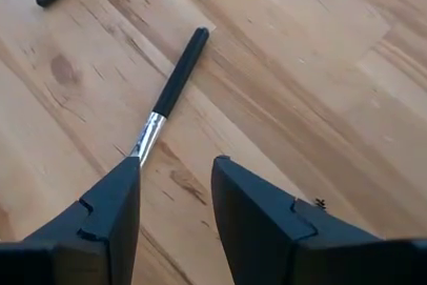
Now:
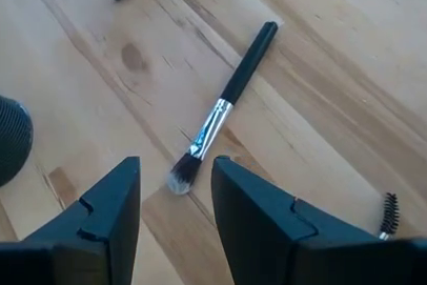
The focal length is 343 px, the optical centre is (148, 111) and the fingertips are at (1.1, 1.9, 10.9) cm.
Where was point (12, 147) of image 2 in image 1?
out of view
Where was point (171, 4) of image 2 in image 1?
[102, 11]
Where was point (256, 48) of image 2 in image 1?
[187, 57]
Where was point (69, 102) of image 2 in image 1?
out of view
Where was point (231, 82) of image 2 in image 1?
[164, 93]
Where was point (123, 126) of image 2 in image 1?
[56, 144]
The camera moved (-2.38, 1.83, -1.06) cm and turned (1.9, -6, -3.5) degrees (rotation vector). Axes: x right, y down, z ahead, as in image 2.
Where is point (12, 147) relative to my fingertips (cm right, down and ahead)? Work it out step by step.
In image 1: out of view, so can't triangulate
Estimated depth ≈ 26.6 cm
Right of the camera ≈ -10.7 cm
Down from the camera ≈ 2.8 cm
From the fingertips = (right, down, depth) - fingertips = (-10.7, 2.8, 26.6) - (1.1, 1.9, 10.9) = (-11.8, 0.9, 15.7) cm
If I closed now, would that point be between the fingertips? no
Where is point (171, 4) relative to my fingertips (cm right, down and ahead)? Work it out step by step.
In image 1: (102, 11)
Lens distortion: small
Without the rotation = (102, 11) rotated by (-1.9, 6, 3.5) degrees = (144, 22)
Disparity in x = 144 - 171 = -27 px
Pixels from centre = 144 - 148 = -4 px
Depth = (focal length × move right - pixels from centre × move ahead) / disparity = (343 × (-2.38) - (-4) × (-1.06)) / (-27) = (-816.34 - 4.24) / (-27) = -820.58 / (-27) = 30.4 cm
Right of the camera = (x - centre x) × depth / focal length = (171 - 148) × 30.4 / 343 = 2.0 cm
Down from the camera = (y - centre y) × depth / focal length = (4 - 111) × 30.4 / 343 = -9.5 cm
From the fingertips = (right, down, depth) - fingertips = (2.0, -9.5, 30.4) - (1.1, 1.9, 10.9) = (0.9, -11.4, 19.5) cm
If I closed now, would that point be between the fingertips? no
